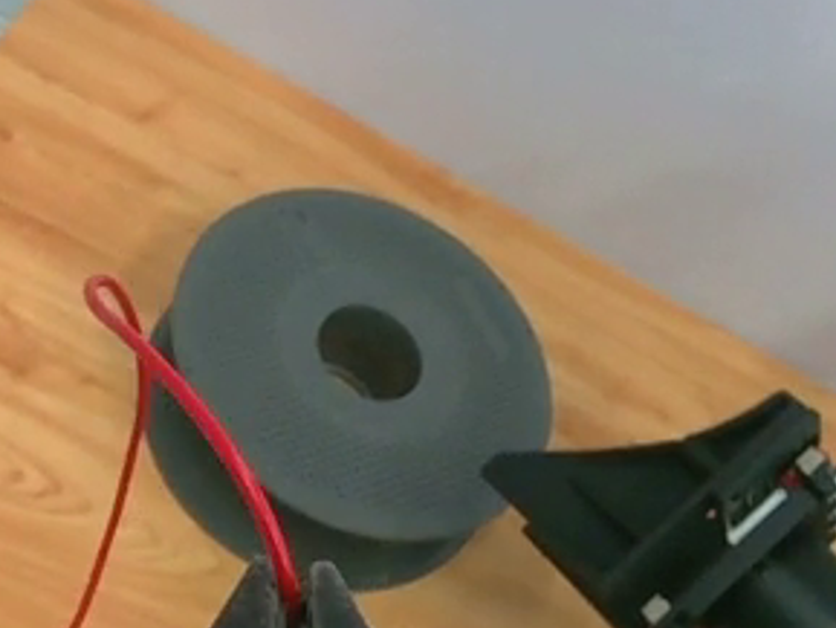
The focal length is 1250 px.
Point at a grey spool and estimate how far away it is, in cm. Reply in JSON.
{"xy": [351, 342], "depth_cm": 63.1}
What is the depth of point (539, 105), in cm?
73.6
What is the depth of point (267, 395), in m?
0.578
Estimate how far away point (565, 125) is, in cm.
74.0
